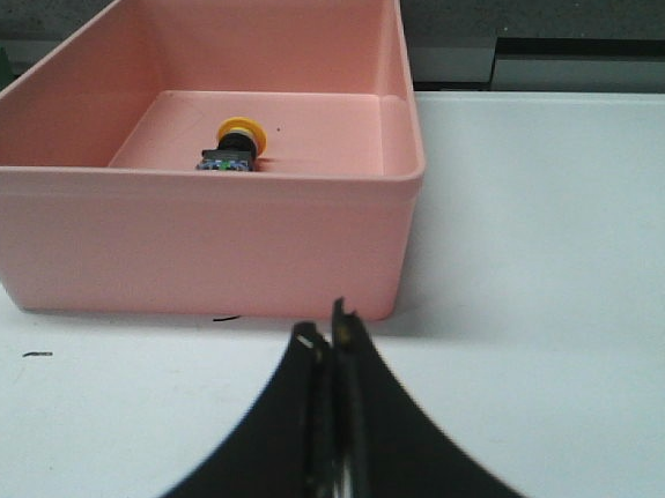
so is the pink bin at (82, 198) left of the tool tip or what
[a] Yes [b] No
[a] Yes

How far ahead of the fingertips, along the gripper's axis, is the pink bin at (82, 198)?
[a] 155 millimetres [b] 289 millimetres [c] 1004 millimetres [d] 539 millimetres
[a] 155 millimetres

